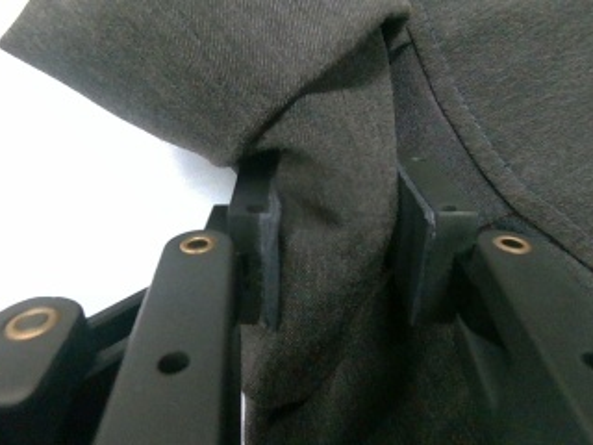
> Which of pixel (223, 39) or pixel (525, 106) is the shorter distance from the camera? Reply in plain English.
Pixel (223, 39), by the look of it.
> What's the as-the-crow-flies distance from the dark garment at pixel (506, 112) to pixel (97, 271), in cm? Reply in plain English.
Straight line: 13.7 centimeters.
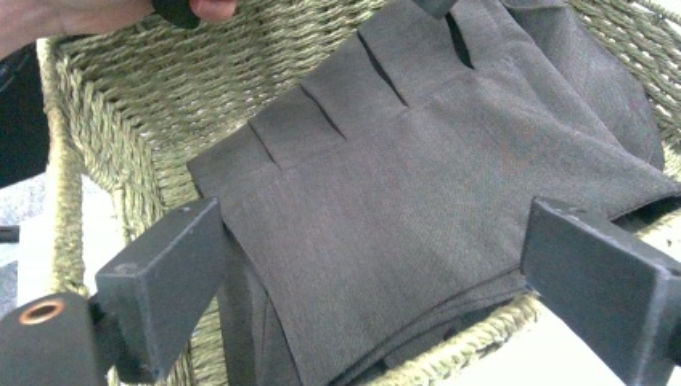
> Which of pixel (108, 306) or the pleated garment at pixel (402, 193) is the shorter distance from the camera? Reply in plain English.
Pixel (108, 306), by the look of it.
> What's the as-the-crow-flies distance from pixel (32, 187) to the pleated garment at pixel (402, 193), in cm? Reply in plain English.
Straight line: 143.0 centimeters.
